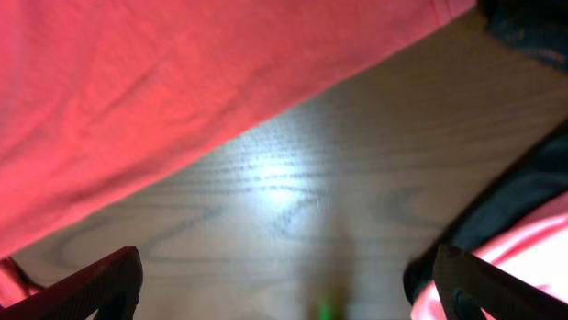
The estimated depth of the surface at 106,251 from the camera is 29.1 centimeters.
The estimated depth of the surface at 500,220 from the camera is 22.7 centimeters.
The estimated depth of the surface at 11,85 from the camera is 21.5 centimeters.
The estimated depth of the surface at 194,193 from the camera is 24.8 centimeters.
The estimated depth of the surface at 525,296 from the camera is 6.2 centimeters.
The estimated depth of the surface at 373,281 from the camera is 28.0 centimeters.
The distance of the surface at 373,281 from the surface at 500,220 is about 12.0 centimeters.
